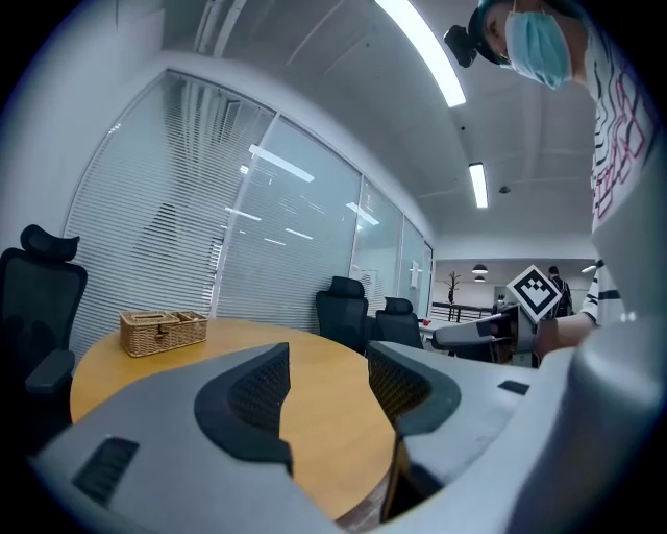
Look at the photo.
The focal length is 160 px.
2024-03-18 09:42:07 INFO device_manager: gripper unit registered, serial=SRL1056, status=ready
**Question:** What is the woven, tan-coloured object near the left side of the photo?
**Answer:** It is a wicker basket.

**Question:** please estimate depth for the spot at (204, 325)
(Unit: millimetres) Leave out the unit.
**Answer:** 502

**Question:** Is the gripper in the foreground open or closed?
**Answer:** Open

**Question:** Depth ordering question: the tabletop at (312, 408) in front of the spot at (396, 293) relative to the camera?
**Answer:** Yep

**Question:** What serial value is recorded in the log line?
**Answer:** SRL1056

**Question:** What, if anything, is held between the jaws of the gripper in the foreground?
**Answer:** Nothing

